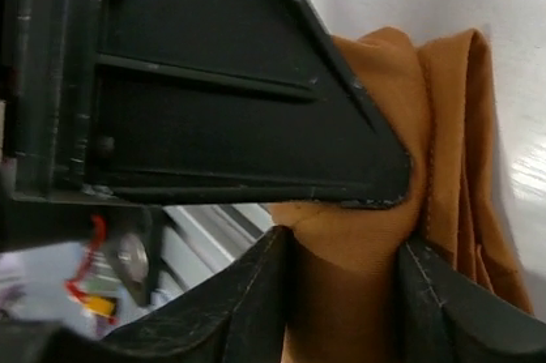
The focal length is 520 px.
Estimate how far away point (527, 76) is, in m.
0.12
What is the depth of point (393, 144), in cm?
12.9
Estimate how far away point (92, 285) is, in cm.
34.3
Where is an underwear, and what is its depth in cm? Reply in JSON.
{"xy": [451, 136], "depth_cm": 13.2}
